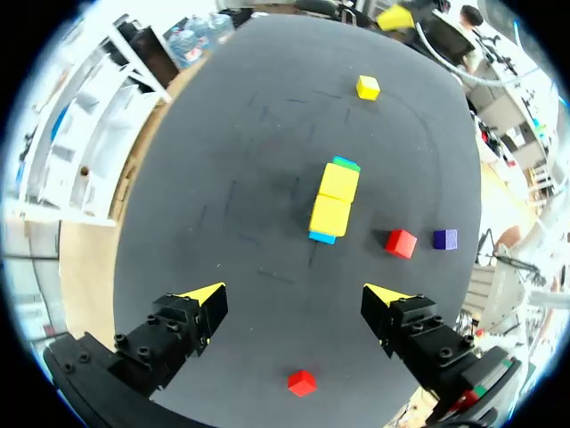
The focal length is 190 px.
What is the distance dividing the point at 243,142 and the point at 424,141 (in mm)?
316

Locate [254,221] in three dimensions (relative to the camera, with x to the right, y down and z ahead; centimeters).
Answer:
(-5.2, 0.5, 24.7)

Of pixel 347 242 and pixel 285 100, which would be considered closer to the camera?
pixel 347 242

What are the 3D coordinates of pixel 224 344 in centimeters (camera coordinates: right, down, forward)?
(-10.5, 19.3, 22.4)

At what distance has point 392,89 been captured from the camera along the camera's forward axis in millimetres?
275

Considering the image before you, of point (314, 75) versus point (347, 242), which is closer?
point (347, 242)

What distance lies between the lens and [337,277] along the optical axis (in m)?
0.24

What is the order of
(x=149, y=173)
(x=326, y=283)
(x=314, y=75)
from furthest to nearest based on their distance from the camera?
(x=314, y=75)
(x=149, y=173)
(x=326, y=283)

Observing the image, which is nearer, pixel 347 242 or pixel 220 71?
pixel 347 242

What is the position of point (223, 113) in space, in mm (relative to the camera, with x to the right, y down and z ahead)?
(-118, -177, 268)

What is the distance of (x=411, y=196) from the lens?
249mm

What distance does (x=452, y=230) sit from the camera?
0.692 feet

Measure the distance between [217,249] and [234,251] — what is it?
2.6 cm

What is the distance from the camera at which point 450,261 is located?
0.23 m

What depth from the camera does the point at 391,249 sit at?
0.22 m

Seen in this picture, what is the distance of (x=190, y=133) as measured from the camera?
26.5cm

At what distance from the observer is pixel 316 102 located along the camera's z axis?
0.27 meters

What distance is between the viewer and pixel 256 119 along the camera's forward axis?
10.47 inches

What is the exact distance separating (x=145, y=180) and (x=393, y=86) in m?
0.52

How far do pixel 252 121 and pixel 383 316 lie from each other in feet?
0.97

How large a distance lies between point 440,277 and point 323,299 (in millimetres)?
206

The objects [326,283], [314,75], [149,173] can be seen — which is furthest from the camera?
[314,75]

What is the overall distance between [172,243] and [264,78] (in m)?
0.33
